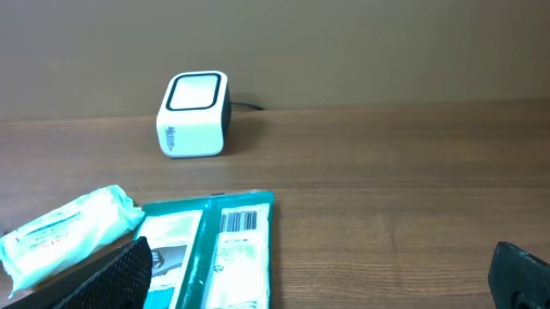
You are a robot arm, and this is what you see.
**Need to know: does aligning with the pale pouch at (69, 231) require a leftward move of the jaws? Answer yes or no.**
Yes

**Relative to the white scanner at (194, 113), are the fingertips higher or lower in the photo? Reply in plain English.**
The fingertips are lower in the photo.

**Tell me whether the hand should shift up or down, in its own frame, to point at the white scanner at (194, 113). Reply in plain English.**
For pointing at the white scanner at (194, 113), the required vertical shift in the gripper frame is down.

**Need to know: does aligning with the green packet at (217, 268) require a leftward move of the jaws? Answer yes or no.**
Yes

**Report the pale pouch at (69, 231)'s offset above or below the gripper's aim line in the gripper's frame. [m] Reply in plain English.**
The TCP, moving up or down in the gripper's frame to center on the pale pouch at (69, 231), needs to go 0.153 metres down.

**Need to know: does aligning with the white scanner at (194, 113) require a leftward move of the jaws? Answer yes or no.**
Yes

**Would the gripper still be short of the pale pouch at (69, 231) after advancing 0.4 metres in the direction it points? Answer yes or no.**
No

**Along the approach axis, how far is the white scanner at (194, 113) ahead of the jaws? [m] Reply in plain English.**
Measured along the approach axis, the fingertips are short of the white scanner at (194, 113) by 0.372 metres.

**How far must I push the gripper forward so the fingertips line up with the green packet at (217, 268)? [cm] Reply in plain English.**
Along where the gripper points, the separation between its tips and the green packet at (217, 268) is 14.7 centimetres.

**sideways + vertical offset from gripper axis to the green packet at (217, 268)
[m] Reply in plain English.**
The alignment correction needed for the green packet at (217, 268) in the gripper's frame is 0.087 metres left and 0.156 metres down.

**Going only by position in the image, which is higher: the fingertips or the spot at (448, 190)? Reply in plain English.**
The spot at (448, 190) is higher in the image.

